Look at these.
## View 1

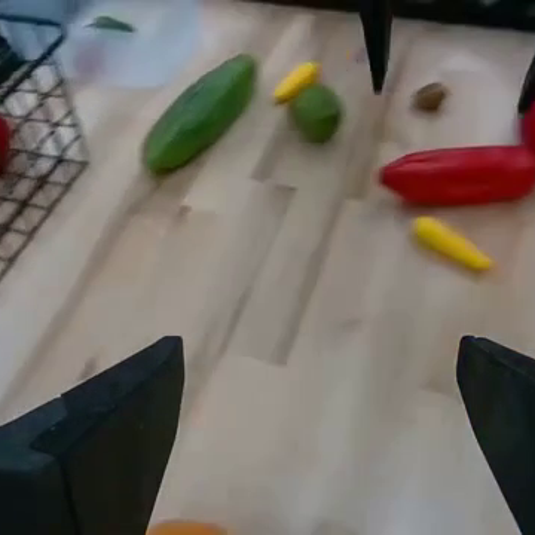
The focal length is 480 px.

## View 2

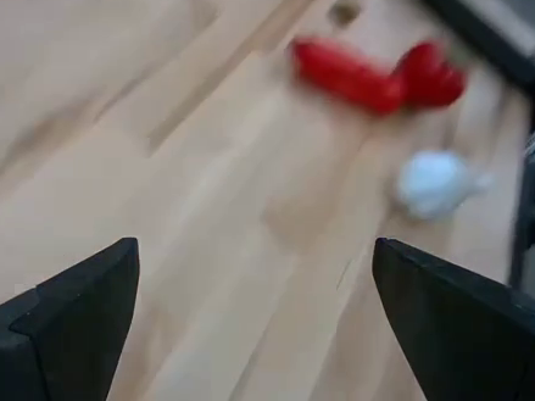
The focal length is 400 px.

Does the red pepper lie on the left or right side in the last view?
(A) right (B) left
(A)
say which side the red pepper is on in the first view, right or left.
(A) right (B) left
(A)
